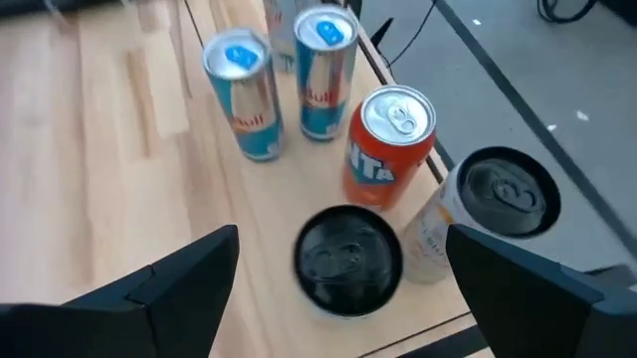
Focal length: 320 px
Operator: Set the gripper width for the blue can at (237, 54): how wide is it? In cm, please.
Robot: ~4.7 cm
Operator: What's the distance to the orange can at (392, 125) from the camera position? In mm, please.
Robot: ~232 mm
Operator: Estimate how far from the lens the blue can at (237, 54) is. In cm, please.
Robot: ~24.6 cm
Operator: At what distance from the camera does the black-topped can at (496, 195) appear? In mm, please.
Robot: ~173 mm
